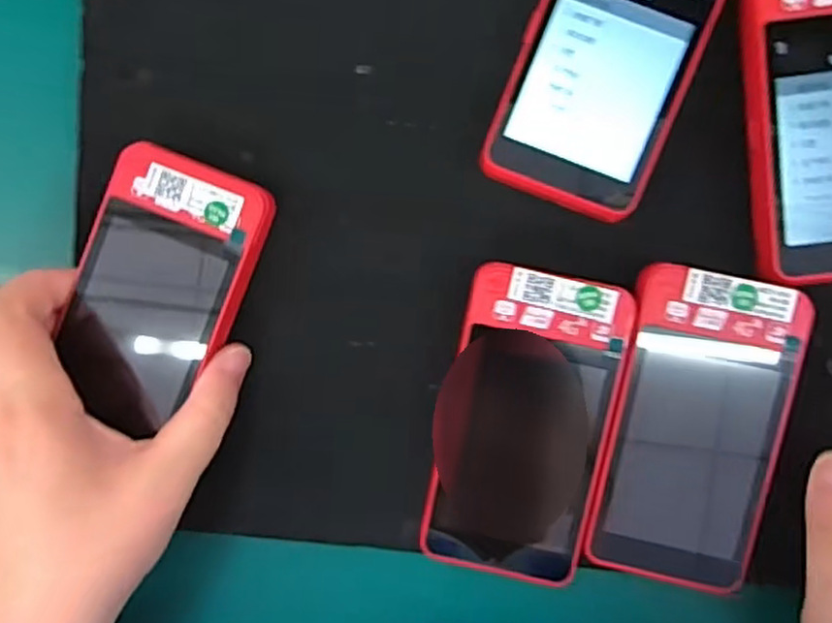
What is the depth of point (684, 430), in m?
0.26
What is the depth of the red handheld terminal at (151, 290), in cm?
28.7
